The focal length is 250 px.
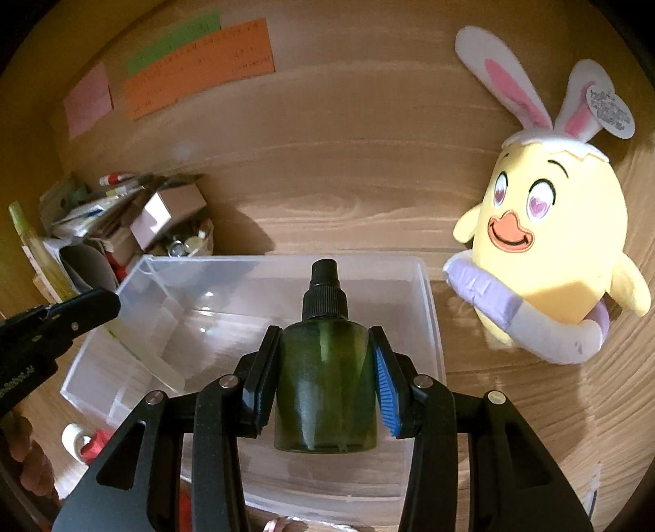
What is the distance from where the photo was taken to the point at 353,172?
0.244 meters

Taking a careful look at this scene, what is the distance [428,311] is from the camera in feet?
0.462

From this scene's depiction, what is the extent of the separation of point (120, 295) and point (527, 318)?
0.315 m

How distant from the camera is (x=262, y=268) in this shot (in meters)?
0.193

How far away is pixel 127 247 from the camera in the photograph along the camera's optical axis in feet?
0.800

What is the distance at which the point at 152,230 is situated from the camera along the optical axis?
0.761ft

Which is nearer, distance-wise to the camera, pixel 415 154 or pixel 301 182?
pixel 415 154

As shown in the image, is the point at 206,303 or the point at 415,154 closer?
the point at 415,154

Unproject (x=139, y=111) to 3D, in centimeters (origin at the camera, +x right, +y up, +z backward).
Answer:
(-23.1, 20.2, -20.6)

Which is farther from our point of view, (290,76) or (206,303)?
(206,303)

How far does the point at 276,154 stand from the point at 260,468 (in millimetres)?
283

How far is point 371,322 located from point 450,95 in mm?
226

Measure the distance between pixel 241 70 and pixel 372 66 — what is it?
12.5 centimetres

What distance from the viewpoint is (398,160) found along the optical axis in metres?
0.226

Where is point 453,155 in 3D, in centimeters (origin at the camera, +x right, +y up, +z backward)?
(13.0, 11.6, -20.9)

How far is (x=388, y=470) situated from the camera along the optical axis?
0.127 m

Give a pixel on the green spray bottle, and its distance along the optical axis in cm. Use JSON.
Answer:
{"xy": [326, 385], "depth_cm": 8.2}

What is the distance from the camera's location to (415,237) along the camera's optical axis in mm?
282
